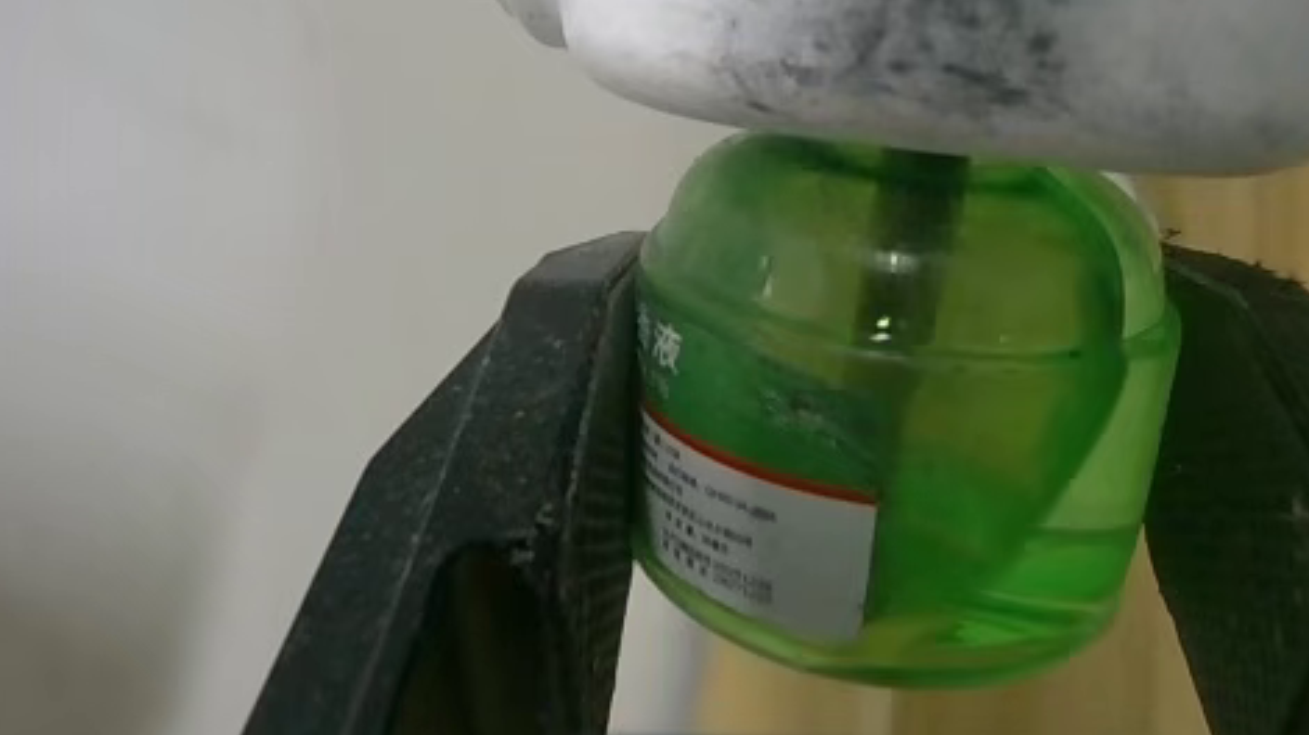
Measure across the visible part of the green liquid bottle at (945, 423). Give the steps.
True size ≈ 3.6 cm
Edge pixels: (642, 388), (1156, 448)
Size in pixels = sqrt((1156 - 642)^2 + (448 - 388)^2) = 517 px
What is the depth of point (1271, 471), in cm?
7.0
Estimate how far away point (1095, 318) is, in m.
0.071
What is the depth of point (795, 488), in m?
0.071
